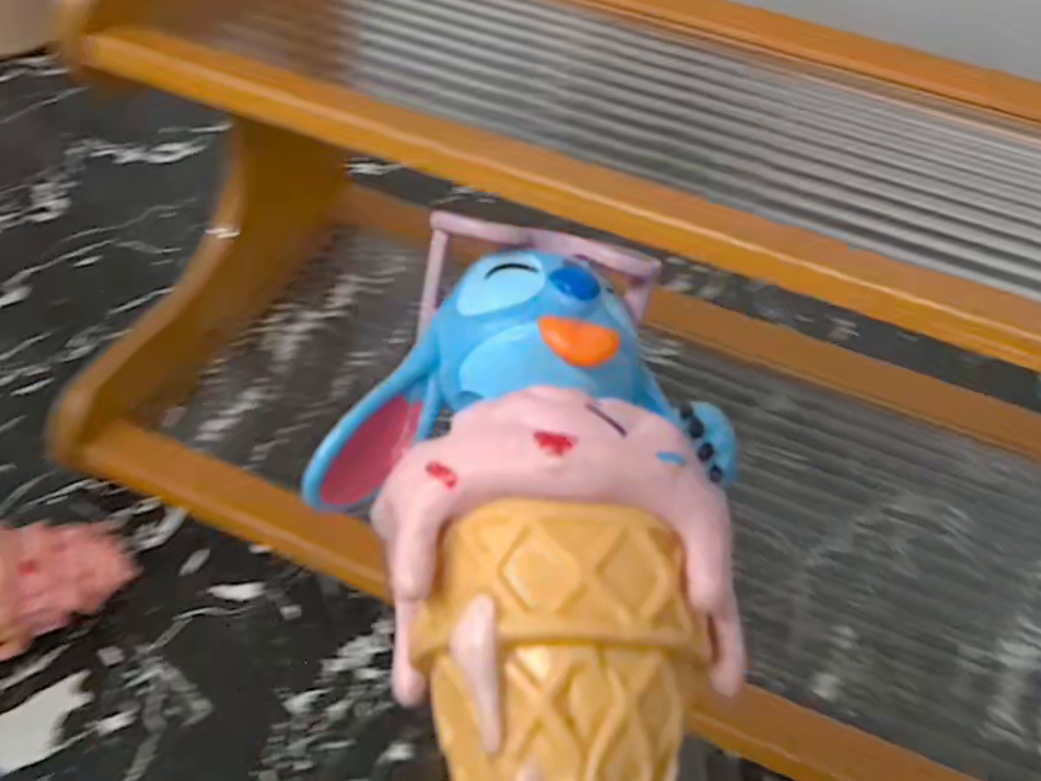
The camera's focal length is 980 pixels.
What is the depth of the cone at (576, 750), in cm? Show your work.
Real span ≈ 2.2 cm
Edge pixels: (437, 733), (677, 763)
Span in the image = √((677 - 437)² + (763 - 733)²) = 242 px
Distance = focal length · real span / span in the image = 980 · 2.2 / 242 = 8.9 cm
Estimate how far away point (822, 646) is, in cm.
35.0
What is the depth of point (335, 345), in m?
0.433
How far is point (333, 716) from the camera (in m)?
0.317
